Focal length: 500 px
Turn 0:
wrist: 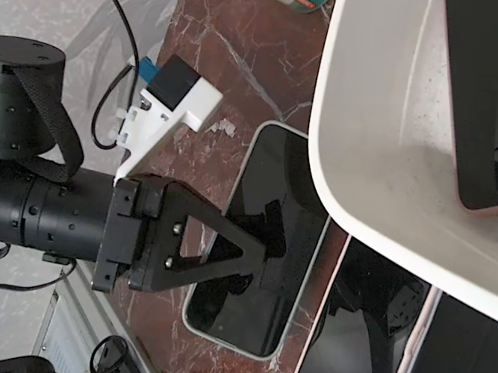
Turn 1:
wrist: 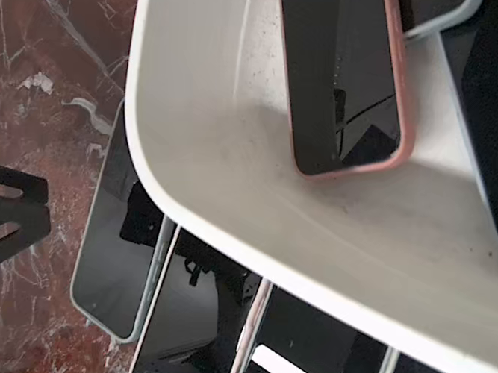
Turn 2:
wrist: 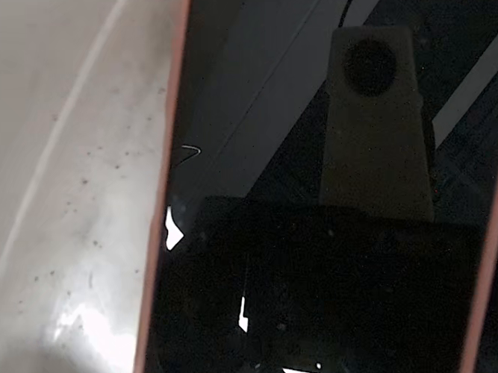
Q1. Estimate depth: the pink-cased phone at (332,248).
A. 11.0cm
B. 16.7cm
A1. A. 11.0cm

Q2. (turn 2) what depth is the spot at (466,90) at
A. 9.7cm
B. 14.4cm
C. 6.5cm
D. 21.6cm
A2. A. 9.7cm

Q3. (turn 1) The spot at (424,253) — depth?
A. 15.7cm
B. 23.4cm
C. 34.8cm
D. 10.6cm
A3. B. 23.4cm

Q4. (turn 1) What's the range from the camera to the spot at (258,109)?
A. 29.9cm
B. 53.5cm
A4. A. 29.9cm

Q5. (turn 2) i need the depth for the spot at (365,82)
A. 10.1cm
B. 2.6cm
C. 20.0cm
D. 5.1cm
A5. A. 10.1cm

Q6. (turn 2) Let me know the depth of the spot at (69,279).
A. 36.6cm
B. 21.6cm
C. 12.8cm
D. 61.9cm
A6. C. 12.8cm

